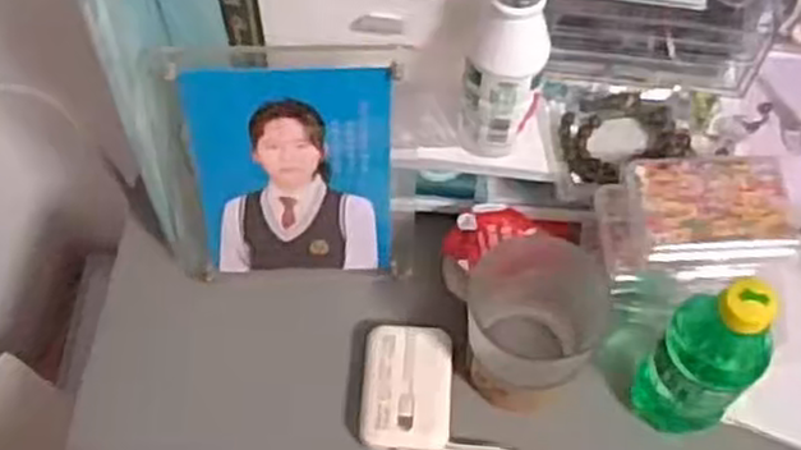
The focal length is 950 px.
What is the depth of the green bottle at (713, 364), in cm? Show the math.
Edge pixels: (763, 280), (659, 432)
Actual span ~ 11.3 cm
Apparent span = sqrt((763 - 659)**2 + (432 - 280)**2) = 184 px
Depth = focal length * actual span / apparent span = 950 * 11.3 / 184 = 58.3 cm
